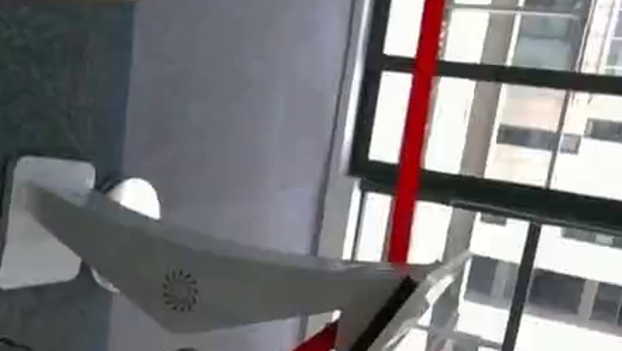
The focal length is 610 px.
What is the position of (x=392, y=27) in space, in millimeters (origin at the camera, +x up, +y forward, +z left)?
(768, 3331, -421)

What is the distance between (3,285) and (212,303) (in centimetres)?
54.8

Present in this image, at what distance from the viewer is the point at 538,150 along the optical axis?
318.2 centimetres

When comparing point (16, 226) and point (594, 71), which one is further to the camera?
point (594, 71)

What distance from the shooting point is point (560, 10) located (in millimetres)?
3128

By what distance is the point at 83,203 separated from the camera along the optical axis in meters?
1.42

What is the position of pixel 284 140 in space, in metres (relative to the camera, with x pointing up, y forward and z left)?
(0.151, 2.730, 0.123)

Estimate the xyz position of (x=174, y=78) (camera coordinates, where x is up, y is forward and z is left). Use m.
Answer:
(0.299, 1.913, 0.427)

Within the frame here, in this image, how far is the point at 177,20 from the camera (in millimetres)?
1877

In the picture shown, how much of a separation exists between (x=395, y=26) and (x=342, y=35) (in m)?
0.35

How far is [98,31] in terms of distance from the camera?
5.194 feet

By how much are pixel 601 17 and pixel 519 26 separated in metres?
0.36

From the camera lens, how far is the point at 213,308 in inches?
48.23

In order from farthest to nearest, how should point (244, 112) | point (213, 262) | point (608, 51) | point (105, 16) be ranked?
point (608, 51) > point (244, 112) > point (105, 16) > point (213, 262)

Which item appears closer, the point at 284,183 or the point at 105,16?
the point at 105,16

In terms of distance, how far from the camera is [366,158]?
3.52m

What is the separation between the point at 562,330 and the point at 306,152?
1620 mm

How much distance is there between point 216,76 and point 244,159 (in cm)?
41.1

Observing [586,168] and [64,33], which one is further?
[586,168]

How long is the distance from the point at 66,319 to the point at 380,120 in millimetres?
2259

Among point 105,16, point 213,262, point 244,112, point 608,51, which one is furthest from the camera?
point 608,51

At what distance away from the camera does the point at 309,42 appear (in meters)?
2.80

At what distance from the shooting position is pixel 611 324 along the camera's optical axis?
3089 millimetres
